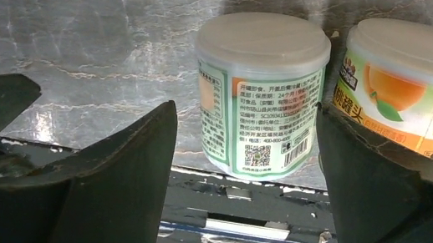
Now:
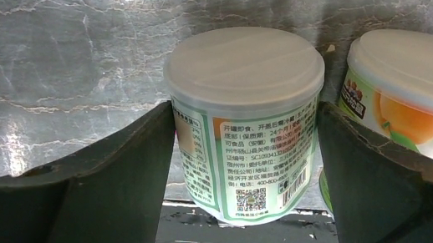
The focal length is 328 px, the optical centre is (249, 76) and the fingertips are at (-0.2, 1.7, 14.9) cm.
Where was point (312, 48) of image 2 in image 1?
[320, 31]
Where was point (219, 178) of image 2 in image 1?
[232, 133]
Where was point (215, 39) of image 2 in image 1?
[234, 19]
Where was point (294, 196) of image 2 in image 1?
[295, 161]
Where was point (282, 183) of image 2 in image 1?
[285, 144]
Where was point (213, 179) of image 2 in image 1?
[227, 135]
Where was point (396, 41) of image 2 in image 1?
[391, 26]
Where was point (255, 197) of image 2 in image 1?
[261, 153]
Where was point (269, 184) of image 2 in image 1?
[274, 142]
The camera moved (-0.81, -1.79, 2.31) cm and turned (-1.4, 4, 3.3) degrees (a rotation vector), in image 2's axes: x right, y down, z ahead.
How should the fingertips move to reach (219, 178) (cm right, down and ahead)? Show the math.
In image 1: (232, 133)
Lens distortion: small
Corrected for the turn = (232, 133) rotated by (1.4, -4, -3.3) degrees = (212, 127)
Disparity in y = 127 − 178 = -51 px
Pixels from centre = 127 − 76 = 51 px
Depth = (focal length × move down − pixels from centre × move ahead) ÷ disparity = (328 × (-1.79) − 51 × 2.31) ÷ (-51) = (-587.12 − 117.81) ÷ (-51) = -704.93 ÷ (-51) = 13.8 cm
Right of the camera = (x − centre x) × depth ÷ focal length = (219 − 249) × 13.8 ÷ 328 = -1.3 cm
Down from the camera = (y − centre y) × depth ÷ focal length = (178 − 76) × 13.8 ÷ 328 = 4.3 cm
Offset = (right, down, depth) − fingertips = (-1.3, 4.3, 13.8) − (-0.2, 1.7, 14.9) = (-1.1, 2.6, -1.1) cm
If I closed now, would that point be between the fingertips? maybe
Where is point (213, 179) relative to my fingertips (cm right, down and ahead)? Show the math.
In image 1: (227, 135)
Lens distortion: small
Corrected for the turn = (227, 135) rotated by (1.4, -4, -3.3) degrees = (207, 129)
Disparity in y = 129 − 179 = -50 px
Pixels from centre = 129 − 76 = 53 px
Depth = (focal length × move down − pixels from centre × move ahead) ÷ disparity = (328 × (-1.79) − 53 × 2.31) ÷ (-50) = (-587.12 − 122.43) ÷ (-50) = -709.55 ÷ (-50) = 14.2 cm
Right of the camera = (x − centre x) × depth ÷ focal length = (213 − 249) × 14.2 ÷ 328 = -1.6 cm
Down from the camera = (y − centre y) × depth ÷ focal length = (179 − 76) × 14.2 ÷ 328 = 4.5 cm
Offset = (right, down, depth) − fingertips = (-1.6, 4.5, 14.2) − (-0.2, 1.7, 14.9) = (-1.4, 2.8, -0.7) cm
If I closed now, would that point be between the fingertips? maybe
